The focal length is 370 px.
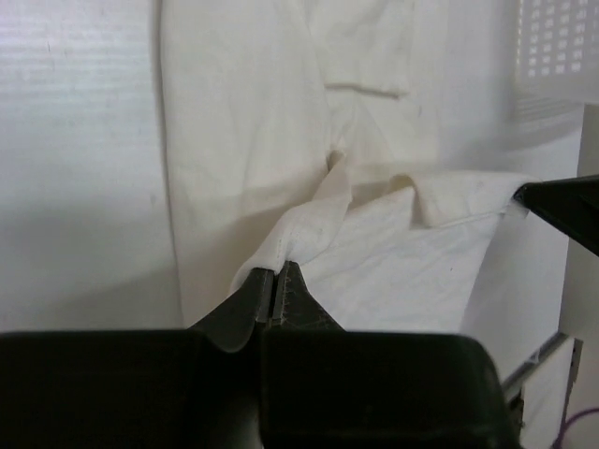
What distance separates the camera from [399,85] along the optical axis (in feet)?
0.933

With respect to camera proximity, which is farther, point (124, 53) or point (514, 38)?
point (514, 38)

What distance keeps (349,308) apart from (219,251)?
0.350 ft

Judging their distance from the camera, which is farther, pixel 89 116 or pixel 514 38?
pixel 514 38

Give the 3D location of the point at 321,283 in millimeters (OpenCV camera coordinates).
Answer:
(19, 37, 241)

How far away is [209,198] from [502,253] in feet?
1.247

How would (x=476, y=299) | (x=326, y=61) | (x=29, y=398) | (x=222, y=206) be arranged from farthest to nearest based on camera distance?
(x=476, y=299)
(x=326, y=61)
(x=222, y=206)
(x=29, y=398)

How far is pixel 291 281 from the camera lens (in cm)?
11.7

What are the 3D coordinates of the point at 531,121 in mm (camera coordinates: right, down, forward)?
(279, -125, 424)

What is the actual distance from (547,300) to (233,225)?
22.03 inches

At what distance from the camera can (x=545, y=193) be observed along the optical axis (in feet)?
0.854

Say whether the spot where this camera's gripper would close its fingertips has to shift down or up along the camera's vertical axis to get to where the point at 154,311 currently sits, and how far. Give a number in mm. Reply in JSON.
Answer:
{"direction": "down", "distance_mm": 29}

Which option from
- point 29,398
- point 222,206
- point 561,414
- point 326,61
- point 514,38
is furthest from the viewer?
point 561,414

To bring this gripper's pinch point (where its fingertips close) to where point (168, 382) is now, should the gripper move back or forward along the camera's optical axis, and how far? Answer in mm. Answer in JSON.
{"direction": "back", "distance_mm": 116}

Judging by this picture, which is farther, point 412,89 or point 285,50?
point 412,89

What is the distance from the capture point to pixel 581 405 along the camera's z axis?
691 millimetres

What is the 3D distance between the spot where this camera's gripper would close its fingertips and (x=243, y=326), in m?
0.069

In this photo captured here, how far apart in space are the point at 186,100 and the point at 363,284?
170mm

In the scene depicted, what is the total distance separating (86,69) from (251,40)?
0.292ft

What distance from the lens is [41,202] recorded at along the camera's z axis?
16.2 cm

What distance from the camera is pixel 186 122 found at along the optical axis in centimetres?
19.4

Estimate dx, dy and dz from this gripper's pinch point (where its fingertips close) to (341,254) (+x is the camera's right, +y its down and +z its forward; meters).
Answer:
(0.036, 0.000, 0.085)

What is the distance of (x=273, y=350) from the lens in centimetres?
3.4

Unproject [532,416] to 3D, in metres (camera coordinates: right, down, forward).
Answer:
(0.396, 0.312, 0.600)

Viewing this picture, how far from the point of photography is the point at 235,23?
20.0 cm

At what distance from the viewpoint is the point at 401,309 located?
11.72 inches

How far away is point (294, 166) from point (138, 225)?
10.3 cm
